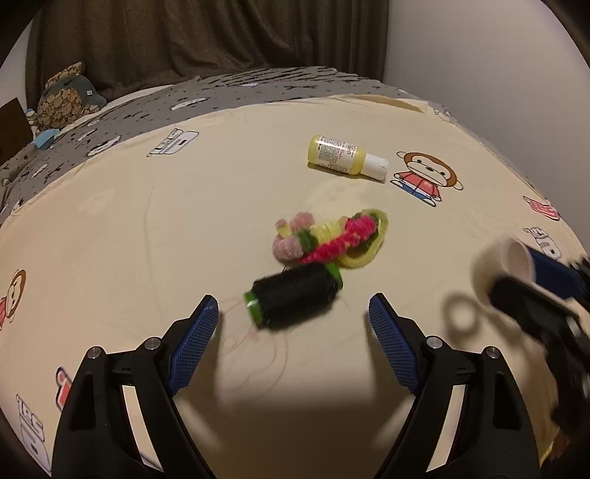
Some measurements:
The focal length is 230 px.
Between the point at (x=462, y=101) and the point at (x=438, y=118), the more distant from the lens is the point at (x=462, y=101).
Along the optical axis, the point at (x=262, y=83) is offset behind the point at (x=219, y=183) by 32.1 cm.
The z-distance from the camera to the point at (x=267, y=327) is 12.2 cm.
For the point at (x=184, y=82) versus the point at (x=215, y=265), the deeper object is the point at (x=184, y=82).
